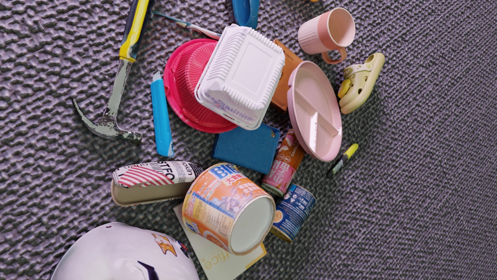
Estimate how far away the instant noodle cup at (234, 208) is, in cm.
65.4
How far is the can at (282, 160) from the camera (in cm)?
79.2
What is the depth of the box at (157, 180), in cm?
65.0
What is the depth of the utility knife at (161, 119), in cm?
66.3
